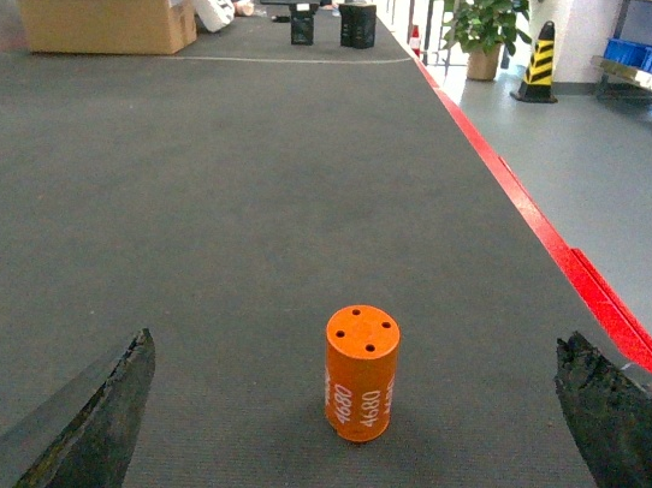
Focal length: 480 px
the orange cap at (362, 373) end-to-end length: 88 mm
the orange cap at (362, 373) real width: 41 mm
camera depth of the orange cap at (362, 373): 276 mm
